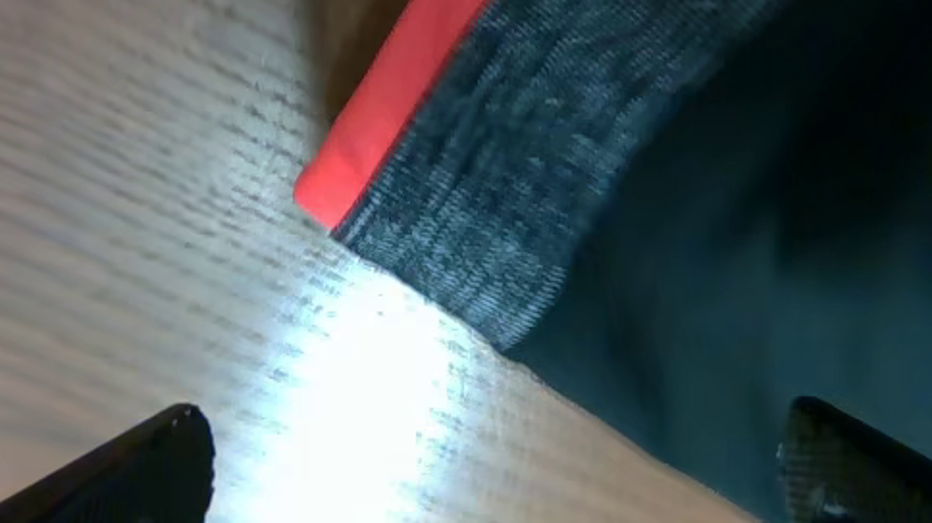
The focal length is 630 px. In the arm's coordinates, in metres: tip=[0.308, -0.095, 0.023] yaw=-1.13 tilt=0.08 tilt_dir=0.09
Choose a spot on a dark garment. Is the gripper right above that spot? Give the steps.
Dark garment: pixel (732, 189)
Spot straight below the gripper: (473, 312)
Error right in the image ≈ 0.049 m
Error up in the image ≈ 0.028 m
Image right, in the arm's axes = (cos(yaw), sin(yaw)) = (cos(-1.13), sin(-1.13)) = (0.427, -0.904)
Image up, in the arm's axes = (-sin(yaw), cos(yaw)) = (0.904, 0.427)
Move = error right × image right + error up × image up = 0.049 × (0.427, -0.904) + 0.028 × (0.904, 0.427) = (0.046, -0.032) m
New position = tip + move = (0.308, -0.095) + (0.046, -0.032) = (0.354, -0.127) m
Length of the move = √(0.046² + (-0.032)²) = 0.056 m
Lined up (within 0.02 m)? 0.056 ≥ 0.02, so no
